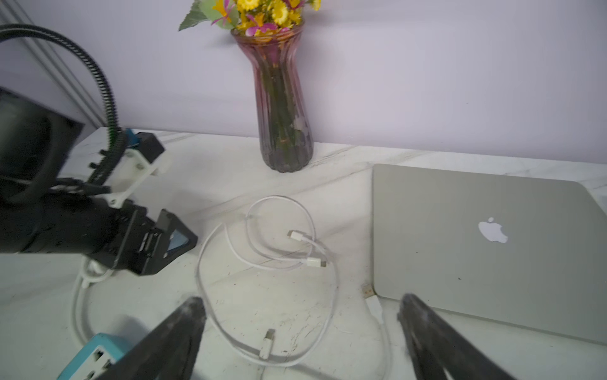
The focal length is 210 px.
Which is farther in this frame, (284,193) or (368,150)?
(368,150)

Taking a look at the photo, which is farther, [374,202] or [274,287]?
[374,202]

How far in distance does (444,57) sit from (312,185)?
11.62 inches

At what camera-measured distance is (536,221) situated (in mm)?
299

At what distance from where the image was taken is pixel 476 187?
34.5 cm

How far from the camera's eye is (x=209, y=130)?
53.6cm

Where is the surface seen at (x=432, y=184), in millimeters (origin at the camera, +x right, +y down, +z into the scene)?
(224, -5, 358)

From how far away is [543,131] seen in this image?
395 millimetres

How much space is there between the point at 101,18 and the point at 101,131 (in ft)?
0.91

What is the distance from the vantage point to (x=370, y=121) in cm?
44.5

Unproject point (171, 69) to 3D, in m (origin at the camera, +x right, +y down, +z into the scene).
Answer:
(-0.271, -0.233, 0.451)

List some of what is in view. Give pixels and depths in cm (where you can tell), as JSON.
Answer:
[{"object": "laptop", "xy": [476, 243], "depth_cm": 28.6}, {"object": "loose white cable", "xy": [315, 262]}]

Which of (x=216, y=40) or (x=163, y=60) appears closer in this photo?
(x=216, y=40)

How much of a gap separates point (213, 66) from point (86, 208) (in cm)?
33.2

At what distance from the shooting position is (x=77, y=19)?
42.1cm

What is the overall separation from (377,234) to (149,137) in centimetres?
31.1

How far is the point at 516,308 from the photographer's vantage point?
9.48 inches

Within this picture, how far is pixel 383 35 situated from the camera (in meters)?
0.35
